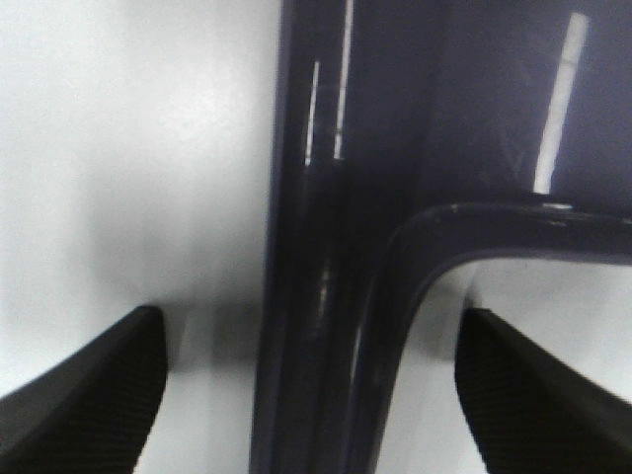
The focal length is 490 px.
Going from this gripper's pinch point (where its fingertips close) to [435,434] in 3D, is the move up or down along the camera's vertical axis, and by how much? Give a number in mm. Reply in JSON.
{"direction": "down", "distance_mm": 28}

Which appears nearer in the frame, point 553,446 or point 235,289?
point 553,446

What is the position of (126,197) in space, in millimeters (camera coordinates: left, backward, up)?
(39, -101, 4)

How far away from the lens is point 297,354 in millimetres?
121

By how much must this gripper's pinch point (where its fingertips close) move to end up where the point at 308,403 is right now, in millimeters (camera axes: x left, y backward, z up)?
(1, -7, -17)

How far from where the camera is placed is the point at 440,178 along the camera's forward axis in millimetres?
105

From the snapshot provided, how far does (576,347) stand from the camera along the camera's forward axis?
124 millimetres

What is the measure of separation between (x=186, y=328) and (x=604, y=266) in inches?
3.89

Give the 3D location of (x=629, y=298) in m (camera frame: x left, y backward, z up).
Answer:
(-0.076, -0.119, -0.020)

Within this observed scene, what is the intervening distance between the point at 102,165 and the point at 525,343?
93 millimetres

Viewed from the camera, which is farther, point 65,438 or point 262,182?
point 262,182

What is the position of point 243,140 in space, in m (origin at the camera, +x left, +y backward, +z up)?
(0.014, -0.098, 0.015)

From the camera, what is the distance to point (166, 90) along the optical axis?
0.09 m

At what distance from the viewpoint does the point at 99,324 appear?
114 millimetres

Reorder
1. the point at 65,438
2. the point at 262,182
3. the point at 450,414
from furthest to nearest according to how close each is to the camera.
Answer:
the point at 450,414 > the point at 262,182 > the point at 65,438

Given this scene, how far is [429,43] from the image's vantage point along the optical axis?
0.310ft

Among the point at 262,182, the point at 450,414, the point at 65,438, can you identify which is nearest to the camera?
the point at 65,438

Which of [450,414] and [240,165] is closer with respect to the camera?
[240,165]

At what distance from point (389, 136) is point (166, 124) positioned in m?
0.04

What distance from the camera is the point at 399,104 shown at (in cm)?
9.9

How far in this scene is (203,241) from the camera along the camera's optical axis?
10.6cm

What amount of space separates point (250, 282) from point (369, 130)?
4.3 centimetres

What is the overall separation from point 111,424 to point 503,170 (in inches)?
3.79

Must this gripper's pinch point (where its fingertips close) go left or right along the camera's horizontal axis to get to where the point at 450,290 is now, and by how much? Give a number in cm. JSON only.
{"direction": "right", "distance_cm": 3.2}

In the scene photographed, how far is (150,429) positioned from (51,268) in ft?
0.15

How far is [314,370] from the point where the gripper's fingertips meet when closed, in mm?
8

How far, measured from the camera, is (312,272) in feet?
0.37
